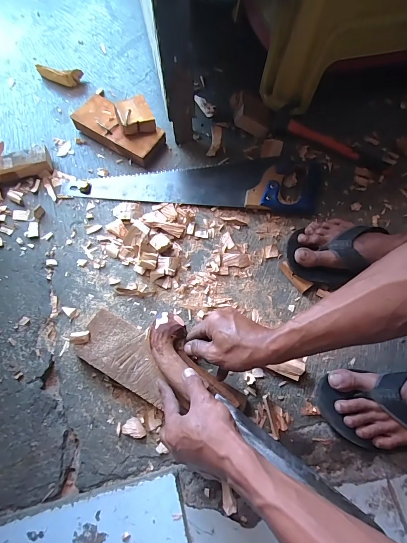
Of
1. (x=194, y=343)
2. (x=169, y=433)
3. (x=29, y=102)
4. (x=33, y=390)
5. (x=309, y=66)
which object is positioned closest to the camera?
(x=169, y=433)

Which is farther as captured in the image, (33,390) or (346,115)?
(346,115)

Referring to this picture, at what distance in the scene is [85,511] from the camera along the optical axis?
427mm

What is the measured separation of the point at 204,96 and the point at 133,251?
384mm

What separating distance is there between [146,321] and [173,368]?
0.412ft

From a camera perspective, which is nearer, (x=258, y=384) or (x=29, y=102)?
(x=258, y=384)

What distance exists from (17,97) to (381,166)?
0.771m

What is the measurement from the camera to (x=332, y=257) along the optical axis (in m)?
0.508

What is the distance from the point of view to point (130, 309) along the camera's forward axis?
526 millimetres

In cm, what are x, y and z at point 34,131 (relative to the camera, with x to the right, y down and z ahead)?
(-34.6, -28.7, 62.9)

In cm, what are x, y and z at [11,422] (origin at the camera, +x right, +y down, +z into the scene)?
(-29.5, 23.1, 47.0)

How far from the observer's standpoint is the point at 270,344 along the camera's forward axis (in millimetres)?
363

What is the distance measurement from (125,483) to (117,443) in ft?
0.178

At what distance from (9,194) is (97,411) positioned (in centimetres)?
42.1

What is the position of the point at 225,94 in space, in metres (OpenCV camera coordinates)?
(0.048, -0.385, 0.668)

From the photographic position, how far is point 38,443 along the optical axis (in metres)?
0.463

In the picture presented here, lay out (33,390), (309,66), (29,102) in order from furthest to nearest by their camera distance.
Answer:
(29,102)
(309,66)
(33,390)

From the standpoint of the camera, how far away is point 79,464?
0.460 meters

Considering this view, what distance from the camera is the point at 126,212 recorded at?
565 mm

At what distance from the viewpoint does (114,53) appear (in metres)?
0.699

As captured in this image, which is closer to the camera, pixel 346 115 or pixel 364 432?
pixel 364 432

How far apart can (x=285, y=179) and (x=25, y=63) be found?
625mm

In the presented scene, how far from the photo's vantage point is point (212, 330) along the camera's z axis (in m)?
0.395
